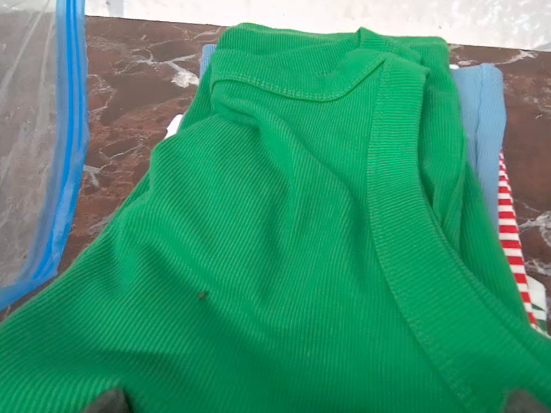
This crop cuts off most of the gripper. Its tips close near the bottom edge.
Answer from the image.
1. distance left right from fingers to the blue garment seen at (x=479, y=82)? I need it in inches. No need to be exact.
About 4 inches right.
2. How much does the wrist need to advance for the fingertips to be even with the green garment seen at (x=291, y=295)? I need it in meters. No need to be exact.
0.05 meters in the pointing direction.
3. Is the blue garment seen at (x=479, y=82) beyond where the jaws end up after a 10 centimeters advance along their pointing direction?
yes
